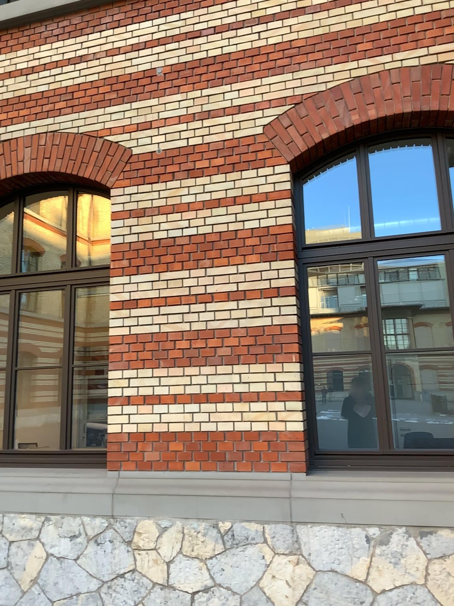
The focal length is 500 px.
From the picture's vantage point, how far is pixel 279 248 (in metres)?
3.87

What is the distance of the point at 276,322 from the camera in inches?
150

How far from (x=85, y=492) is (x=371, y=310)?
2.60m

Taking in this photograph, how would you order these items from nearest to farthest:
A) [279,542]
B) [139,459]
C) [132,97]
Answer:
1. [279,542]
2. [139,459]
3. [132,97]

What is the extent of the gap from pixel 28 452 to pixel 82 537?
1.04m

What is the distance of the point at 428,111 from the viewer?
3.76 meters

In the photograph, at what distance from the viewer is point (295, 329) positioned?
3.76 m

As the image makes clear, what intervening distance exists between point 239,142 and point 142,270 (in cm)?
132

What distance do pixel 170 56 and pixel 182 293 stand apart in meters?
2.15

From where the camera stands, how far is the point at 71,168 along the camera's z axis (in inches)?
180

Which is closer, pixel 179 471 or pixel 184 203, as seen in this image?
pixel 179 471

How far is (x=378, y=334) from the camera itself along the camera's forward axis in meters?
3.83

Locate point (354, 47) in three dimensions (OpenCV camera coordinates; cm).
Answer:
(103, -198, 400)

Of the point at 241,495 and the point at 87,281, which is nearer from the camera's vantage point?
the point at 241,495

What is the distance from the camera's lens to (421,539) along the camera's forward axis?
3186 millimetres

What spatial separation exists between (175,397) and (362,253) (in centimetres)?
184

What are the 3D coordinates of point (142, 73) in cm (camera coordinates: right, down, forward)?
(-76, -202, 454)

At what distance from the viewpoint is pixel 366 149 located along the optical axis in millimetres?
4086

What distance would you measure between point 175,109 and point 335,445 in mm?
3076

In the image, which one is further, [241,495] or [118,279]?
[118,279]

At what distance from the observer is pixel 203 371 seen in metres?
3.87

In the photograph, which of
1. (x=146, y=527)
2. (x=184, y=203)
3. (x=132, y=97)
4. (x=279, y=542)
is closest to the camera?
(x=279, y=542)

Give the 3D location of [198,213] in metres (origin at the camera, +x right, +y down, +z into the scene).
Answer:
(-0.22, -0.68, 4.10)
